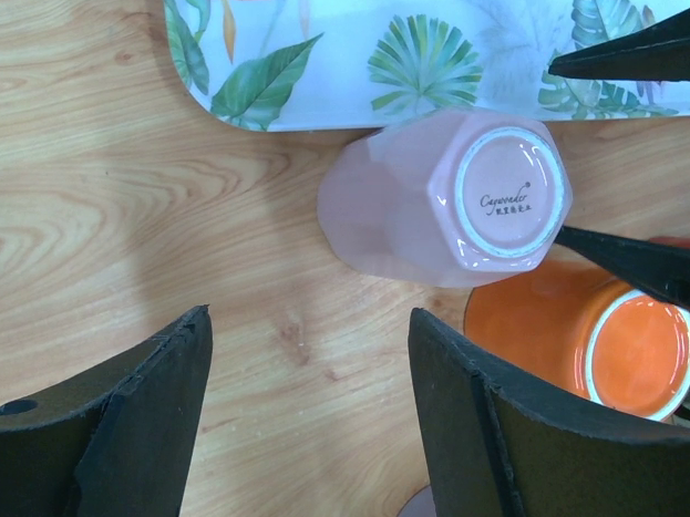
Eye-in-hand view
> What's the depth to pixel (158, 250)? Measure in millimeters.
Approximately 243 millimeters
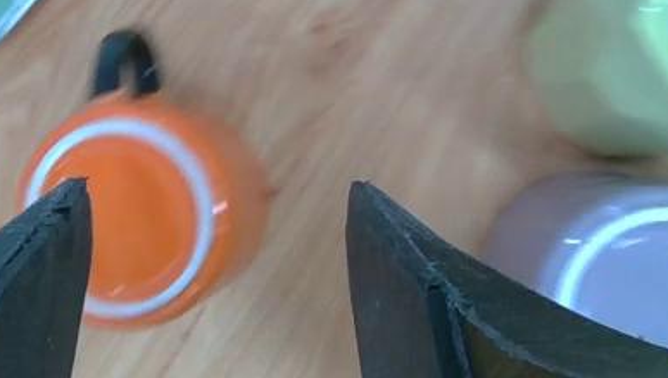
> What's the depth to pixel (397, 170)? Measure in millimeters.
Approximately 341 millimeters
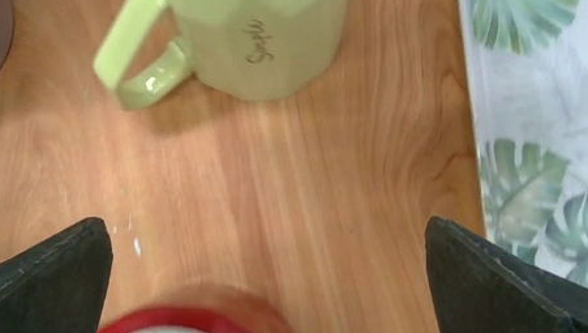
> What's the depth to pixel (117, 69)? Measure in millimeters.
Approximately 209 millimeters
